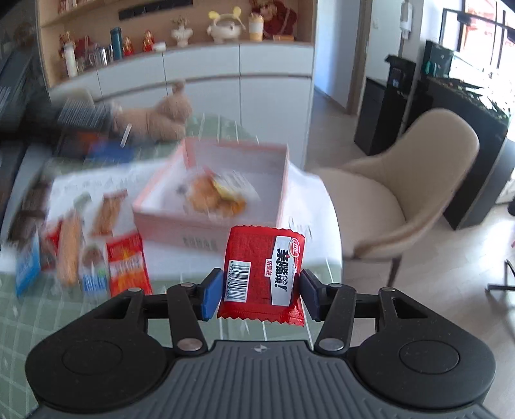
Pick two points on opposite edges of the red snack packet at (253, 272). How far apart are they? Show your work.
True span ≈ 4.0 cm
Edges: (223, 270), (297, 277)
Span in the image = √((297 − 223)² + (277 − 270)²) = 74 px
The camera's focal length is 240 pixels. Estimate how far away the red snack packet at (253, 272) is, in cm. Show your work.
Distance = focal length × true span / span in the image = 240 × 4.0 / 74 = 13.0 cm
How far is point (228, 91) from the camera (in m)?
1.233
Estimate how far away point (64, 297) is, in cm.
25.3
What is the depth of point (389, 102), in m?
1.681
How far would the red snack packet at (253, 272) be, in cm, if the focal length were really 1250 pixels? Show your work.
Distance = focal length × true span / span in the image = 1250 × 4.0 / 74 = 67.6 cm
